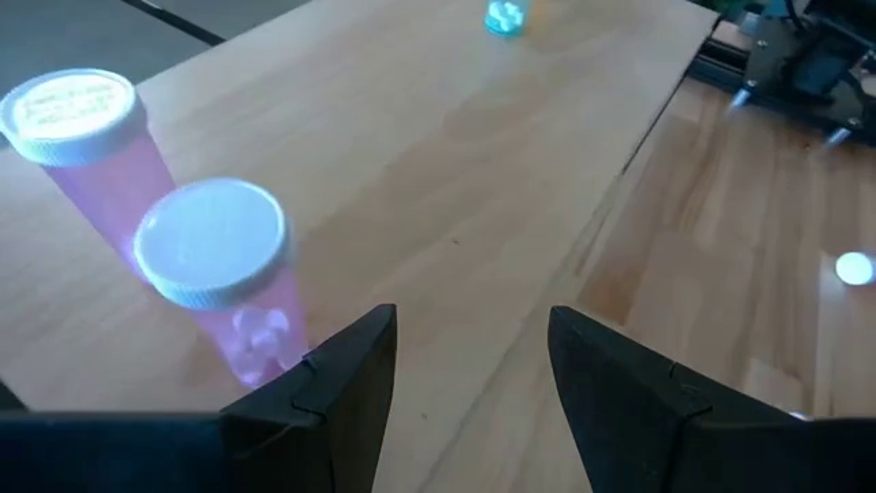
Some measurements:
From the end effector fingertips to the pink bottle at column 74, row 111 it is 10.3 centimetres.
